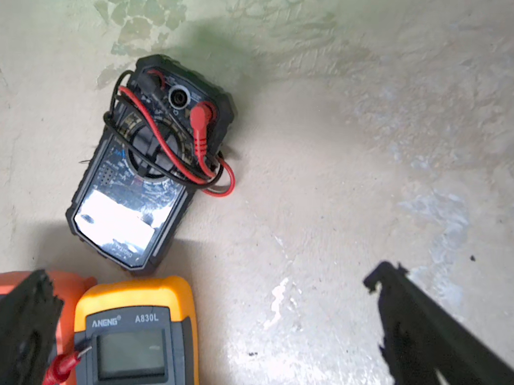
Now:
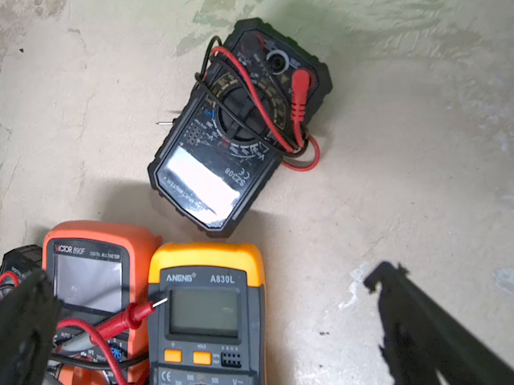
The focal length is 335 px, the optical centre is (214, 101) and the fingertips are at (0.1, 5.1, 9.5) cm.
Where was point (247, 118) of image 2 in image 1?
[156, 155]
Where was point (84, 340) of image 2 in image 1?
out of view
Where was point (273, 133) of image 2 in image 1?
[180, 168]
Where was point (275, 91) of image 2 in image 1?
[179, 126]
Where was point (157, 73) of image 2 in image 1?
[80, 108]
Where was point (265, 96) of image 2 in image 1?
[172, 131]
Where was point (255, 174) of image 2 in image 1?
[171, 207]
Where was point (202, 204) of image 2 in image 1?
[122, 244]
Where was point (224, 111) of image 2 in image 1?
[133, 151]
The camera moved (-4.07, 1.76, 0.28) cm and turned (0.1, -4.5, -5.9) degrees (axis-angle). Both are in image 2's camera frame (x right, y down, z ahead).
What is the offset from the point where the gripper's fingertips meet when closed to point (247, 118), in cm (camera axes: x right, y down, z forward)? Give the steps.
Match in image 1: (156, 155)
Lens distortion: small
With the camera's turn undone = (156, 155) rotated by (-0.1, 4.5, 5.9) degrees = (178, 150)
Shift in x = 178 − 247 = -69 px
Pixels from centre = 178 − 214 = -36 px
Depth = (focal length × move right − pixels from centre × move ahead) / shift = (335 × (-4.07) − (-36) × 0.28) / (-69) = (-1363.45 − (-10.08)) / (-69) = -1353.37 / (-69) = 19.6 cm
Right of the camera = (x − centre x) × depth / focal length = (247 − 214) × 19.6 / 335 = 1.9 cm
Down from the camera = (y − centre y) × depth / focal length = (118 − 101) × 19.6 / 335 = 1.0 cm
Offset = (right, down, depth) − fingertips = (1.9, 1.0, 19.6) − (0.1, 5.1, 9.5) = (1.8, -4.1, 10.1) cm
Is that point where the fingertips would close? no
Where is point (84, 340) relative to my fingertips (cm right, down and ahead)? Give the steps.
Match in image 1: out of view, so can't triangulate
Depth by eye ≈ 20.2 cm
Right of the camera ≈ -7.9 cm
Down from the camera ≈ 13.5 cm
Offset = (right, down, depth) − fingertips = (-7.9, 13.5, 20.2) − (0.1, 5.1, 9.5) = (-8.0, 8.4, 10.7) cm
Is that point where the fingertips would close? no
